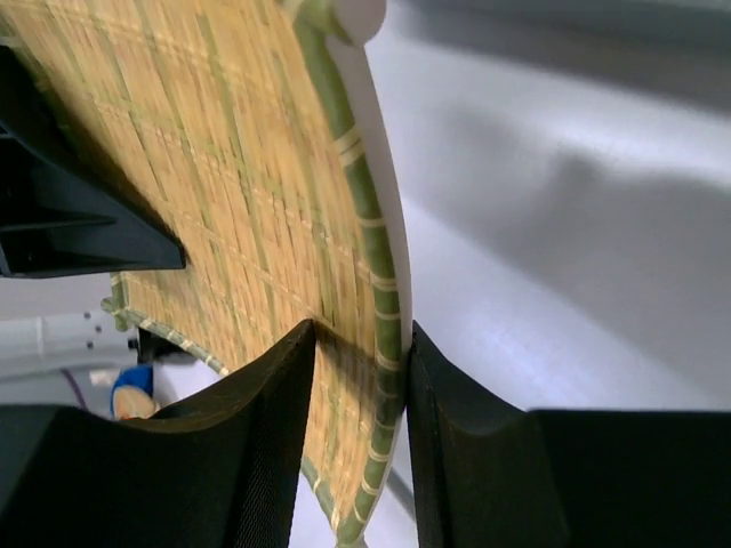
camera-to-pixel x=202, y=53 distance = 0.132 m
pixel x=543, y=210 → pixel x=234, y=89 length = 0.244 m
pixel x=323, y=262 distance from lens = 0.136 m
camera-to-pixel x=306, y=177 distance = 0.126 m
